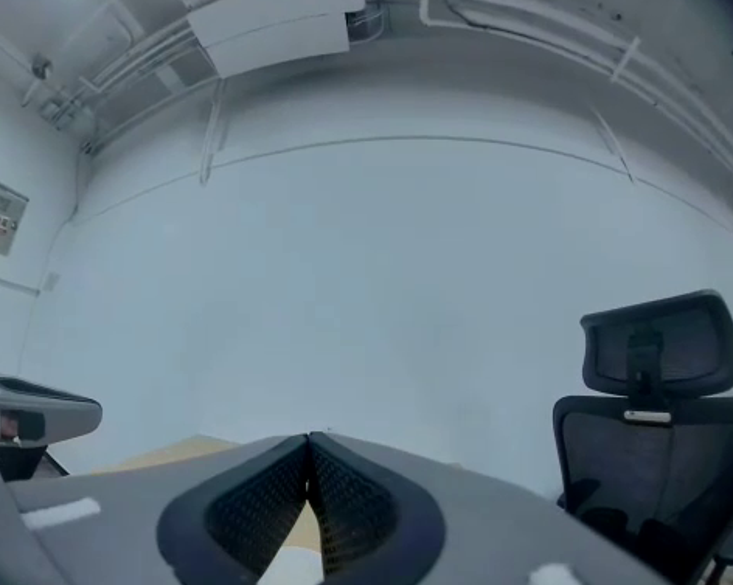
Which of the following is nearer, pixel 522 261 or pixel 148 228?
pixel 522 261

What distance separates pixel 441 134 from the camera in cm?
116.5

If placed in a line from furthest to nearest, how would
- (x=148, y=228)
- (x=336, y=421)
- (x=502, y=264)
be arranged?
(x=148, y=228)
(x=502, y=264)
(x=336, y=421)

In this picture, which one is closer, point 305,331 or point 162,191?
point 305,331

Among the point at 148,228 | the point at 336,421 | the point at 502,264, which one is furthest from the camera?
the point at 148,228

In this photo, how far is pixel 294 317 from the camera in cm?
85.2

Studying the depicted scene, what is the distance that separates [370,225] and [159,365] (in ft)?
3.828

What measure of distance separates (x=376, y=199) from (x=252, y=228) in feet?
1.912

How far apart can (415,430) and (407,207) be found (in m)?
0.862

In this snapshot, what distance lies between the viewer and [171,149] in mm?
1332

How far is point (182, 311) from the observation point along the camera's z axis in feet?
2.898

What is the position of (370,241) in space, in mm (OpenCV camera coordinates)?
(18, -206, 950)

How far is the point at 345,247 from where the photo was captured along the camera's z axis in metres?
0.945

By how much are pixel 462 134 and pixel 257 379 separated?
1557 millimetres

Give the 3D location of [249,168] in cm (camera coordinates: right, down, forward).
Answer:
(-63.0, -73.1, 116.4)

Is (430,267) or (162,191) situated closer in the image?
(430,267)

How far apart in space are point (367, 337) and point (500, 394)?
50.7 centimetres

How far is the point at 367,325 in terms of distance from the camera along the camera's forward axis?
2.732ft

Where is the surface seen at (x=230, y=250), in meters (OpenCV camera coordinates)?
(-0.623, -0.213, 0.976)

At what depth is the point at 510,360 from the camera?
0.773m

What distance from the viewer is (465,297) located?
2.813 feet

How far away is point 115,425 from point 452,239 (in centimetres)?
190.7

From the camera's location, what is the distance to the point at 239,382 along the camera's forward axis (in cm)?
76.8
